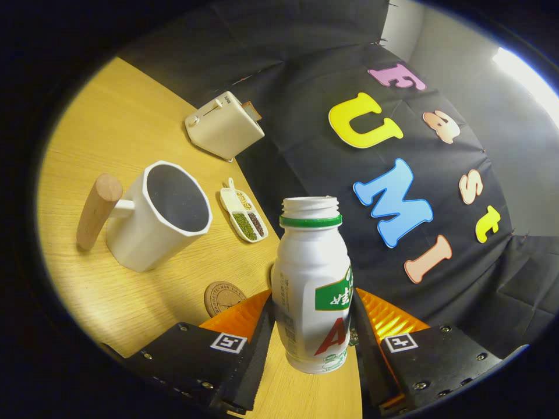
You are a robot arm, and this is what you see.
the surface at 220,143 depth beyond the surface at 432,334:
23.2 inches
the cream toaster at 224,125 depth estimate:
22.2 inches
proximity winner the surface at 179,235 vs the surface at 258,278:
the surface at 179,235
